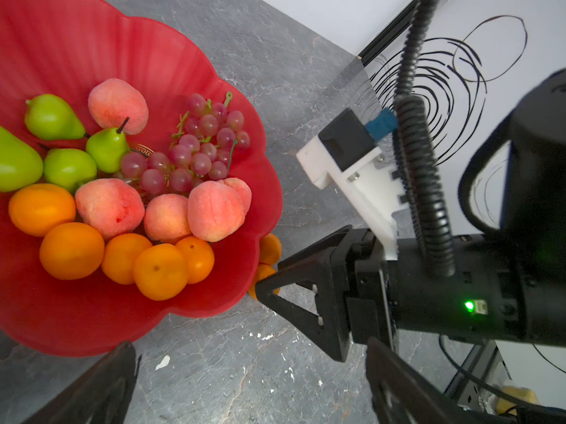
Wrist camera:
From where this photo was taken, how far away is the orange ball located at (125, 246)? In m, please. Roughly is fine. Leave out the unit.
0.16
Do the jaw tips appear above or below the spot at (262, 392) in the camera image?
above
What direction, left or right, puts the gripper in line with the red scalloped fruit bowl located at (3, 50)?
left
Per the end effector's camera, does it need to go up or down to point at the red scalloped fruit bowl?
up
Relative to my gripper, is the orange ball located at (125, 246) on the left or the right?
left
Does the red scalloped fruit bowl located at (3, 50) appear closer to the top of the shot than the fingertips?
yes
